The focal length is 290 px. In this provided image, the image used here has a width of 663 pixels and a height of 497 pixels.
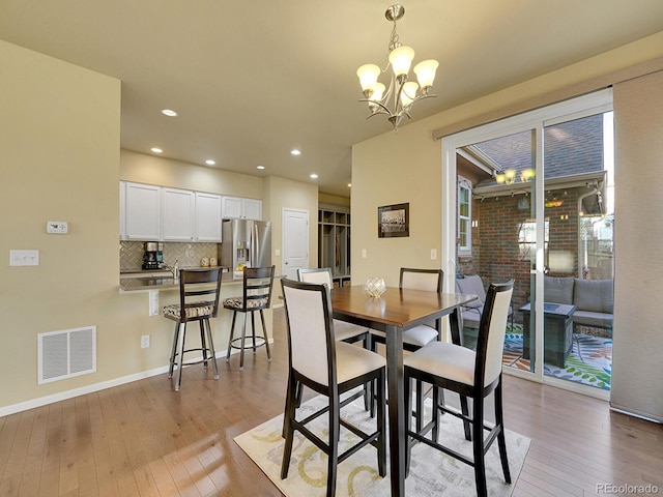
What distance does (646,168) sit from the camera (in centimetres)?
210

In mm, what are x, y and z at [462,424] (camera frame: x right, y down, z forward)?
(929, 1245, 2021)

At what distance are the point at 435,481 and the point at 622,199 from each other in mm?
2431

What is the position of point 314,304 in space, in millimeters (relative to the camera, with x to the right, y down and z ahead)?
(-83, 273, 1379)

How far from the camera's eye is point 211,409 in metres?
2.23

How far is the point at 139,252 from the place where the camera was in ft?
15.6

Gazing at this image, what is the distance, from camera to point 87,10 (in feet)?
6.18

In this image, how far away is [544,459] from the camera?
5.53ft

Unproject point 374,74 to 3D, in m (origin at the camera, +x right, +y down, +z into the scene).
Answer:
(0.28, -1.13, 1.84)

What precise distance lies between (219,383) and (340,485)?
1.59m

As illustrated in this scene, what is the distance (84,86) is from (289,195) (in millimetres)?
4021

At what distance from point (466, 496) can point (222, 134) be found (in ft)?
14.1

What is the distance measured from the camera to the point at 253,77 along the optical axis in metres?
2.60

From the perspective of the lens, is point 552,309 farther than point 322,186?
No

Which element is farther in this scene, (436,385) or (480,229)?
(480,229)

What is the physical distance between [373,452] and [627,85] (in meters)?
3.20

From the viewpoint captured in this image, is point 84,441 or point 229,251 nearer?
point 84,441

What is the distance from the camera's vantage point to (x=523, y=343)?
2.85m

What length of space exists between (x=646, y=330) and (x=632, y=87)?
181cm

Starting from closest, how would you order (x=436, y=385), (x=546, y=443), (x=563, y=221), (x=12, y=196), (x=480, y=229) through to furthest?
(x=436, y=385)
(x=546, y=443)
(x=12, y=196)
(x=563, y=221)
(x=480, y=229)

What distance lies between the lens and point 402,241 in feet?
12.1

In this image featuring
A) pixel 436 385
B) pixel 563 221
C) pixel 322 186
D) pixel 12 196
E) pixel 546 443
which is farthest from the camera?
pixel 322 186

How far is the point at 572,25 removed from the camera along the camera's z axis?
200 cm
